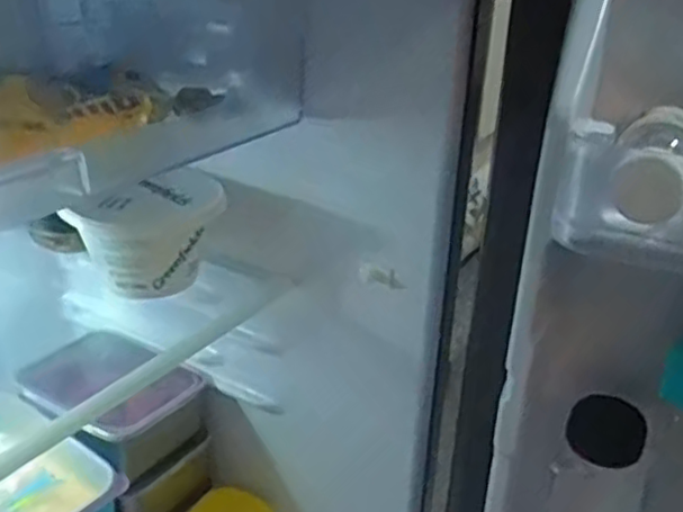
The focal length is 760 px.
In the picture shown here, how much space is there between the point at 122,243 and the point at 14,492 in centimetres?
20.3

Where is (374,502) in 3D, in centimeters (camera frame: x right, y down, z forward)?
(2.6, 20.0, 61.6)

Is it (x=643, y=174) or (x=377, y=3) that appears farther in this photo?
(x=377, y=3)

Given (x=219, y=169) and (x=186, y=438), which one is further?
(x=186, y=438)

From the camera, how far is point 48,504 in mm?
562

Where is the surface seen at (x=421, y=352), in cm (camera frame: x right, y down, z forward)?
(5.4, 6.6, 51.9)

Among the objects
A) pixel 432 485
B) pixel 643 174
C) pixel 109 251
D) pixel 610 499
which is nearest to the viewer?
pixel 643 174

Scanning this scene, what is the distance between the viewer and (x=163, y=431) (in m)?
0.617

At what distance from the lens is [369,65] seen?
464 millimetres

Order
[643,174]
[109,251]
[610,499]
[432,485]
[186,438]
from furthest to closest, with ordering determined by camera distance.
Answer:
[186,438], [432,485], [109,251], [610,499], [643,174]

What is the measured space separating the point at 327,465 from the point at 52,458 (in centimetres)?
21.3

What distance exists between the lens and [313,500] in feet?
2.116

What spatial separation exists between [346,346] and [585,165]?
262 millimetres

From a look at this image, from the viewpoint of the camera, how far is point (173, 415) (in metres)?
0.620

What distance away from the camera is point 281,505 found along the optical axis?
26.09 inches

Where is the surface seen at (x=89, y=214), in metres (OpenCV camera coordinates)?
(-0.161, -0.027, 0.484)

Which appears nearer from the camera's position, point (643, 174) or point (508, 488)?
point (643, 174)

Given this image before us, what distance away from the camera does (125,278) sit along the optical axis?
0.515 meters

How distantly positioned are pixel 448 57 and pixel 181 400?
344 mm

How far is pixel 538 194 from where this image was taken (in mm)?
361

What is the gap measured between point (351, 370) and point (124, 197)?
204mm

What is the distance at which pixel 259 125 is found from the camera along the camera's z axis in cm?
51.1

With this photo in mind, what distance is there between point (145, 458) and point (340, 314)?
20.8 cm
